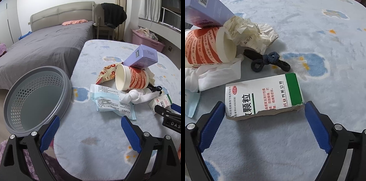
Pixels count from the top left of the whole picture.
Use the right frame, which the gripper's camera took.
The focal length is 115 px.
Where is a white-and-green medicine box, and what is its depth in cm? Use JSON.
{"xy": [264, 95], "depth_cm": 11.2}
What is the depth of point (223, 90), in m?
0.15
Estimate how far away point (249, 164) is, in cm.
9.6
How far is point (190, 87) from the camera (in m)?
0.12
